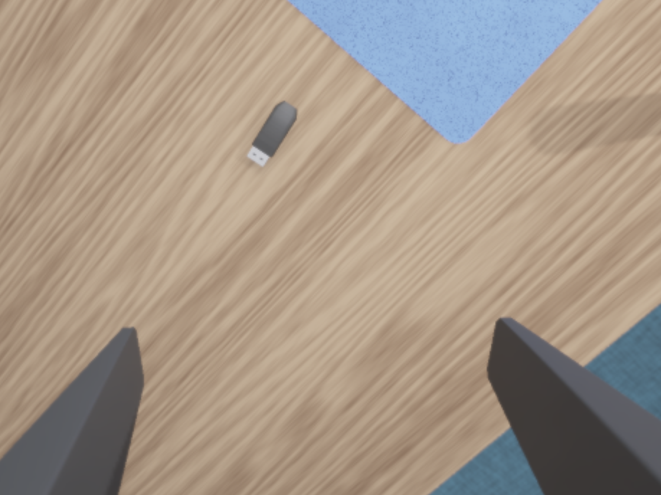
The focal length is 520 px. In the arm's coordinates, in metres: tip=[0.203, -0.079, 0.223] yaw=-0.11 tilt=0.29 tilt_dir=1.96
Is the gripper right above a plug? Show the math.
Plug: pixel (272, 133)
Where the gripper would land: (332, 202)
Offset right in the image ~ -0.042 m
Offset up in the image ~ 0.051 m
Image right, in the arm's axes = (cos(yaw), sin(yaw)) = (cos(-0.11), sin(-0.11)) = (0.994, -0.110)
Image up, in the arm's axes = (-sin(yaw), cos(yaw)) = (0.110, 0.994)
Move = offset right * image right + offset up * image up = -0.042 * (0.994, -0.110) + 0.051 * (0.110, 0.994) = (-0.036, 0.055) m
New position = tip + move = (0.203, -0.079) + (-0.036, 0.055) = (0.167, -0.024) m
Distance to move = sqrt((-0.036)**2 + 0.055**2) = 0.066 m
Lined up (within 0.02 m)? 0.066 >= 0.02, so no
